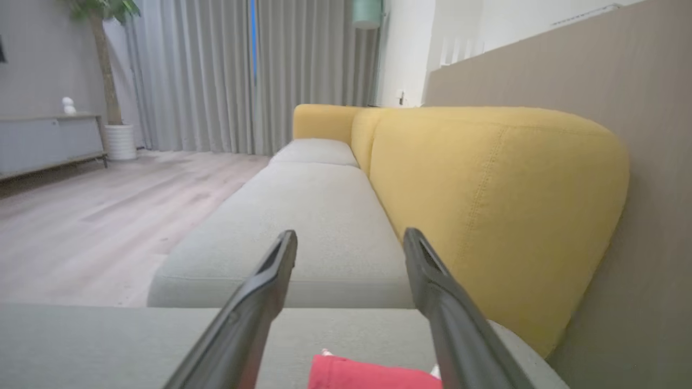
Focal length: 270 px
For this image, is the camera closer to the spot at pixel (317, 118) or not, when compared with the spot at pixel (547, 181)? No.
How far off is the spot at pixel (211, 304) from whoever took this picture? Roughly 49.9cm.
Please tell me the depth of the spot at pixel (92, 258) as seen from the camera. Roughly 109.8cm.
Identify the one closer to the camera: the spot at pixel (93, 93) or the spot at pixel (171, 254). The spot at pixel (171, 254).
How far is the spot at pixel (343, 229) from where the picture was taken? Roughly 68.0cm.
